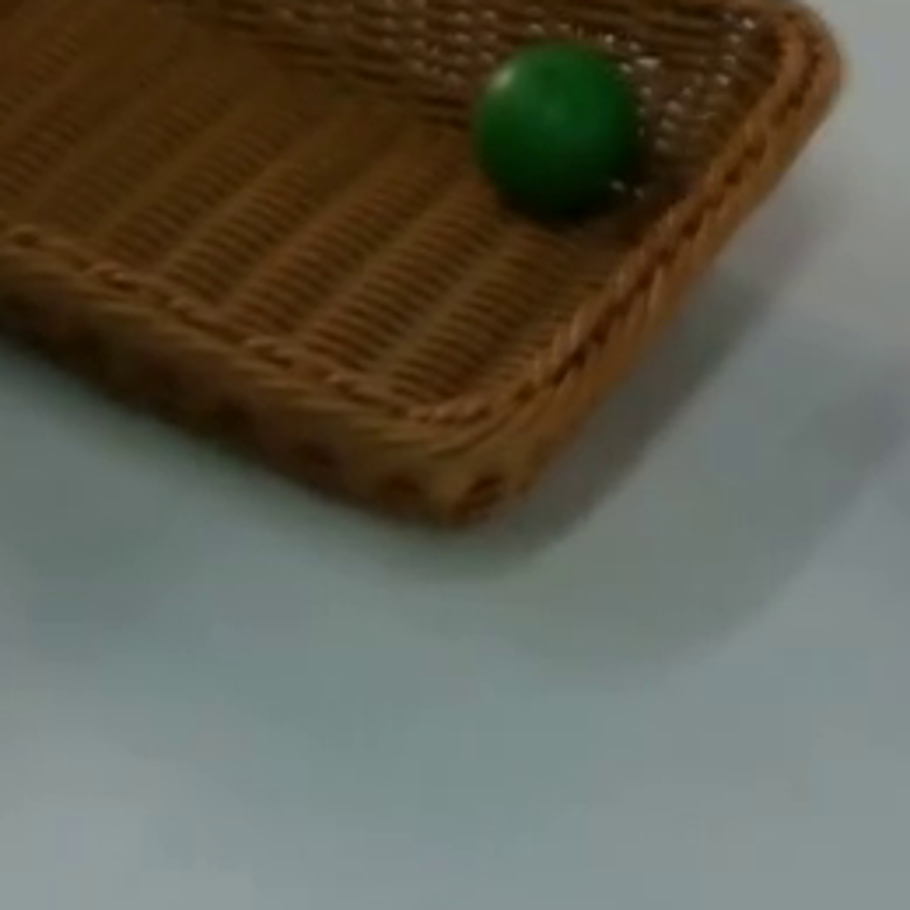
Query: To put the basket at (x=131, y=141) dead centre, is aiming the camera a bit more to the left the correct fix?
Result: yes
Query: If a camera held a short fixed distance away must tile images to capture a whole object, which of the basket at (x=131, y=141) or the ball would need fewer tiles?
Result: the ball
